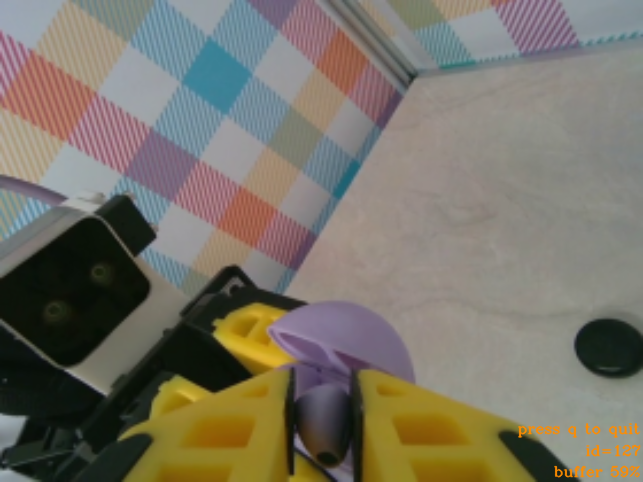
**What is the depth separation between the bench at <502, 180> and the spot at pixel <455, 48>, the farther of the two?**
0.173 m more distance.

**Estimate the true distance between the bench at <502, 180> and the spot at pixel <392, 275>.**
I'd say 0.190 m.

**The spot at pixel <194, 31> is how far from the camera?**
About 0.621 m.

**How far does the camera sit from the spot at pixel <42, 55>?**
0.538 m.

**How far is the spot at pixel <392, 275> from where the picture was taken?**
The camera is 0.561 m from the spot at pixel <392, 275>.

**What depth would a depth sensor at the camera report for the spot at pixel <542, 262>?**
Approximately 0.410 m.

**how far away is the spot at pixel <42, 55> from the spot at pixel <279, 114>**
roughly 0.360 m

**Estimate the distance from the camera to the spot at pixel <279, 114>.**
Roughly 0.722 m.

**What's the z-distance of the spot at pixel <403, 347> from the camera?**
It's about 0.105 m away.

